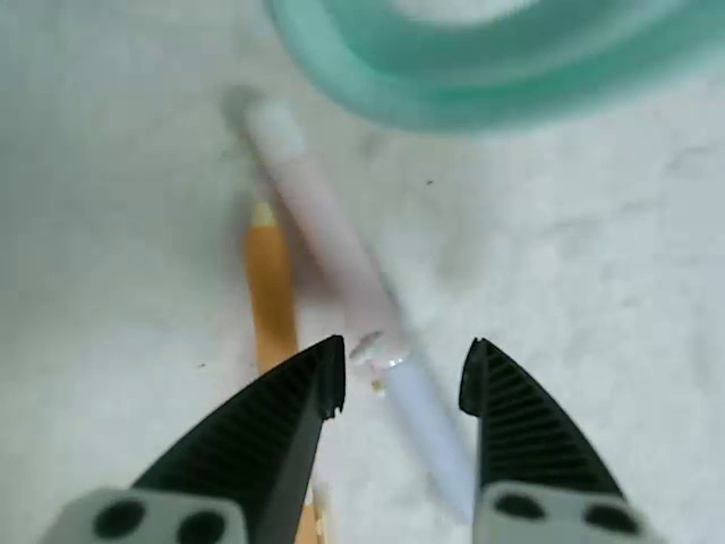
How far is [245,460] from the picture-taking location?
0.290ft

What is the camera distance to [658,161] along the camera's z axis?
14.7 cm

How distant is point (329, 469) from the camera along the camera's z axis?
5.75 inches

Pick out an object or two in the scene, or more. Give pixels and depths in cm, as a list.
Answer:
- pale pink-and-white pen [327, 261]: 13.3 cm
- yellow wooden pencil [269, 289]: 13.0 cm

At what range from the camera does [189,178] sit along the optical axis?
0.399 ft

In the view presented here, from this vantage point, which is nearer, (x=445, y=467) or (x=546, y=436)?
(x=546, y=436)

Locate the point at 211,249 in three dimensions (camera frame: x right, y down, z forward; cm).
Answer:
(-4.0, -0.6, 12.6)

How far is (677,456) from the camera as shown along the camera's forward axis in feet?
0.56

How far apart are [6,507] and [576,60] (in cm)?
19.0

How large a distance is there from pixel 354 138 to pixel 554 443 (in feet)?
0.27

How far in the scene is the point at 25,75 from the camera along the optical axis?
0.363ft

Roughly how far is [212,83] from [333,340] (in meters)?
0.07

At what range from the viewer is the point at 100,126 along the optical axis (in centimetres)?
11.6

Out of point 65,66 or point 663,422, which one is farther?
point 663,422

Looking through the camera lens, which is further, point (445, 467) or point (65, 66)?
point (445, 467)

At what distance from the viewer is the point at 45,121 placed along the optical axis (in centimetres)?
11.3

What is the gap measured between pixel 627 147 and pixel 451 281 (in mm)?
62

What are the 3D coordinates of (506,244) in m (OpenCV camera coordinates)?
(0.037, -0.008, 0.142)
